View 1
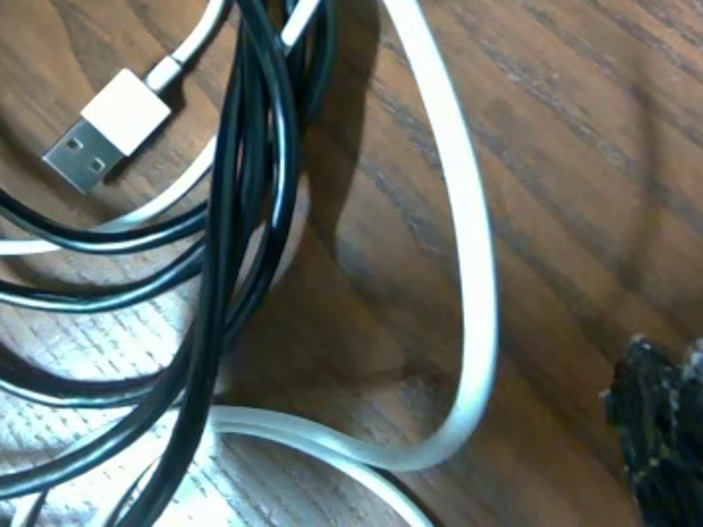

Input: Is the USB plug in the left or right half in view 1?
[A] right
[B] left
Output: [B]
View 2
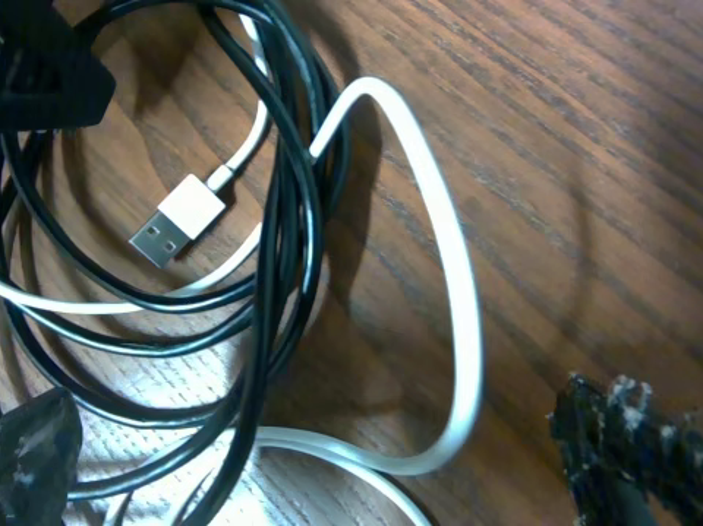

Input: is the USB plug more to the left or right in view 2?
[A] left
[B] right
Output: [A]
